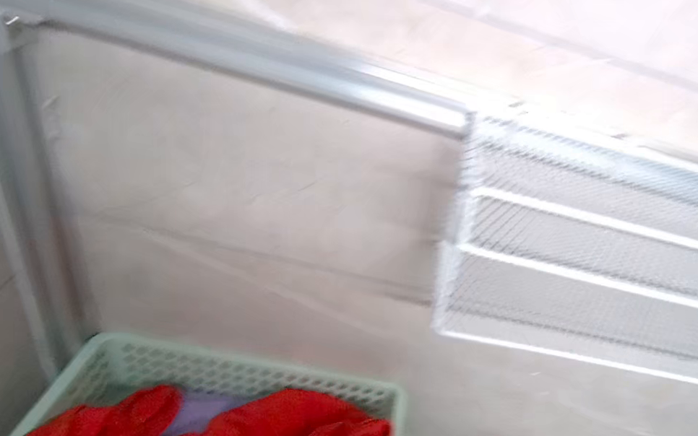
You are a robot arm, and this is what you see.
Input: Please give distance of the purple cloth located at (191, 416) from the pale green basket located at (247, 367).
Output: ~74 millimetres.
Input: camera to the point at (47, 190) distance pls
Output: ~510 millimetres.
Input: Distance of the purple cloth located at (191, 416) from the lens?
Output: ~580 millimetres.
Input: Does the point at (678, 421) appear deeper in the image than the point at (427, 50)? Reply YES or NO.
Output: YES.
